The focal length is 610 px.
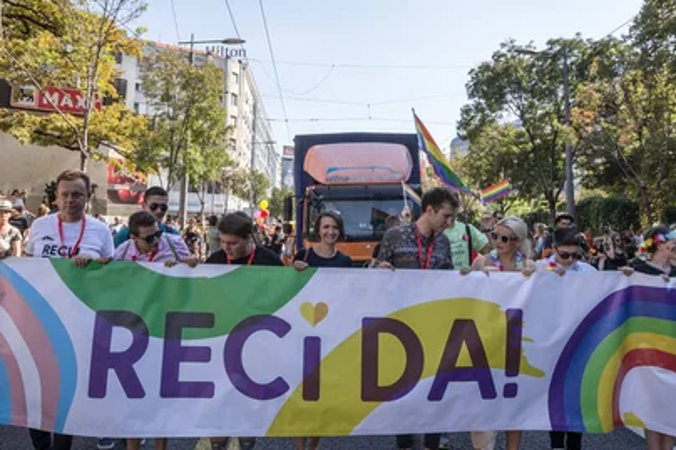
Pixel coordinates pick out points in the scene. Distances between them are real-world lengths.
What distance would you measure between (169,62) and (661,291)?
22.9 m

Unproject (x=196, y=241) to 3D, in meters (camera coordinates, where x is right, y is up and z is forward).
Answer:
(-4.37, -0.51, 18.73)

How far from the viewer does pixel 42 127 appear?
813 inches

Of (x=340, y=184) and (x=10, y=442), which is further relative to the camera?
(x=340, y=184)

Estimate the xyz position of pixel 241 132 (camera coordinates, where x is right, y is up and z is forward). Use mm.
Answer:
(-12460, 11907, 77986)

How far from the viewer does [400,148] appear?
11.9 metres

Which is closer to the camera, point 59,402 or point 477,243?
point 59,402

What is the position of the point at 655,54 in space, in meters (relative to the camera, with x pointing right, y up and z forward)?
(9.40, 5.10, 18.56)

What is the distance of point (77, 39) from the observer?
14.2m

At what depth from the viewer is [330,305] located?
13.3ft

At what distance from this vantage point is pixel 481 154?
38030mm

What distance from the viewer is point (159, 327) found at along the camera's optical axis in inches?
152

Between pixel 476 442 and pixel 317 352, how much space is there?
123cm

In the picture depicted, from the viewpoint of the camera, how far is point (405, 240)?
453cm

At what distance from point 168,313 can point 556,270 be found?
8.59 feet

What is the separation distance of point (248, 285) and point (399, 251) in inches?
46.1

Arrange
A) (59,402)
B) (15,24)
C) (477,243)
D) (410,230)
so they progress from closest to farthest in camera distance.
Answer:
1. (59,402)
2. (410,230)
3. (477,243)
4. (15,24)

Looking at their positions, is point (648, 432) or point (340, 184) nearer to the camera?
point (648, 432)

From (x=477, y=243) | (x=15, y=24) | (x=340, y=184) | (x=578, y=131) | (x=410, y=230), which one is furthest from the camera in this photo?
(x=578, y=131)

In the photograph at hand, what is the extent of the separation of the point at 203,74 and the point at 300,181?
1418cm

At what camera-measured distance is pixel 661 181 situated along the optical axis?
72.1 feet

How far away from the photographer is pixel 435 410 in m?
4.04

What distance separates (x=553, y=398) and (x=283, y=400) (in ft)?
5.80
